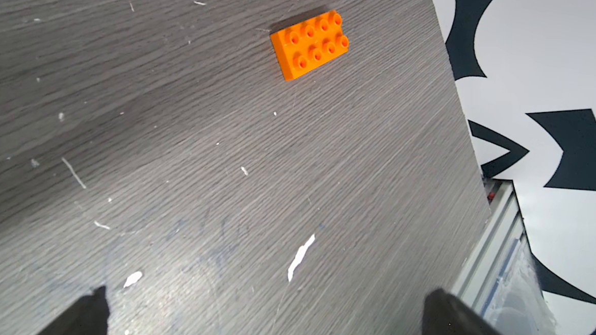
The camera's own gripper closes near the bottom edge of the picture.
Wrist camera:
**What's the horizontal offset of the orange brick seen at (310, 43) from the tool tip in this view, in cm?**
3.7 centimetres right to line up with the orange brick seen at (310, 43).

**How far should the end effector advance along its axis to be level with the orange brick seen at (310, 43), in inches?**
6.9 inches or so.

